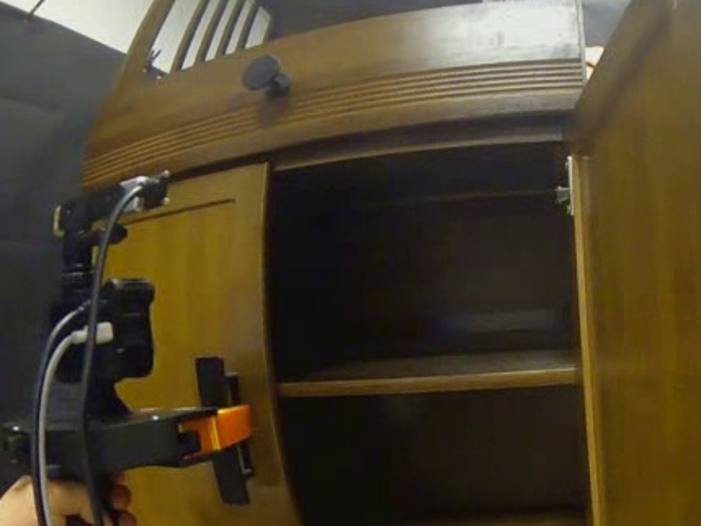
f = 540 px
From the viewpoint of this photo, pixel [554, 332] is 27 inches away.
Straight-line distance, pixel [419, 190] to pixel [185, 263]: 12 inches.
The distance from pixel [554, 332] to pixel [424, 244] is 10 inches.
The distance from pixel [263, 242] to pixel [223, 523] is 12 inches.
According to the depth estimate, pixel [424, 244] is 31 inches from the camera.
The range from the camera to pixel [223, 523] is 18 inches.
